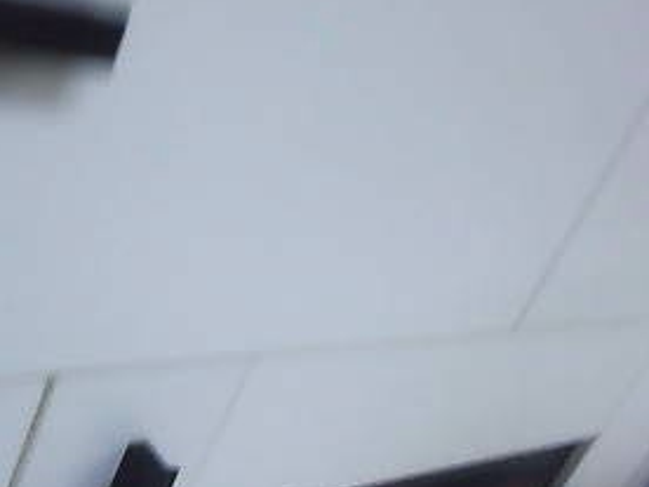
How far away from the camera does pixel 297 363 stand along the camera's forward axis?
0.33 meters

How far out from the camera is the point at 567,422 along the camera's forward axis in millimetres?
496

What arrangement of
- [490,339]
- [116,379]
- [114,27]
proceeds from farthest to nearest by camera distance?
[490,339] > [116,379] > [114,27]

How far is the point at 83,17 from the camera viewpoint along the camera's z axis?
7.68 inches

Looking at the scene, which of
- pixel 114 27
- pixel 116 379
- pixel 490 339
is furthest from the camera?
pixel 490 339

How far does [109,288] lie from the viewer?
25.7cm

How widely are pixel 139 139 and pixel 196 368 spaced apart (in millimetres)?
84

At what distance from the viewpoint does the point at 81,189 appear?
0.769ft

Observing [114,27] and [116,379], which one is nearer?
[114,27]

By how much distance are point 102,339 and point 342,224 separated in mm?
78

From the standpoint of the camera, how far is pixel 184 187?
0.26m

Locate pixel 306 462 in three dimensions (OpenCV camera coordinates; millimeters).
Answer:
(-6, 75, 368)

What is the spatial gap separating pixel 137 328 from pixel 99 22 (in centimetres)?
9.9

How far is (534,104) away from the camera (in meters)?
0.33

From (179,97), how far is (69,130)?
0.091ft

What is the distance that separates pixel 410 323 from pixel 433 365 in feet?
0.11

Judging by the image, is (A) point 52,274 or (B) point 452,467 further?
(B) point 452,467

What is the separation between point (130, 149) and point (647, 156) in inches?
8.78

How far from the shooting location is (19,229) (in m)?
0.23

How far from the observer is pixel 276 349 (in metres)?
0.32

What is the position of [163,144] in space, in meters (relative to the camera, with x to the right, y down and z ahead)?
(-0.037, -0.023, 0.243)

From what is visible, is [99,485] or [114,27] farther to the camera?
[99,485]

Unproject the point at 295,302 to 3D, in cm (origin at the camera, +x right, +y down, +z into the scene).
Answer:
(-0.8, 1.7, 31.0)
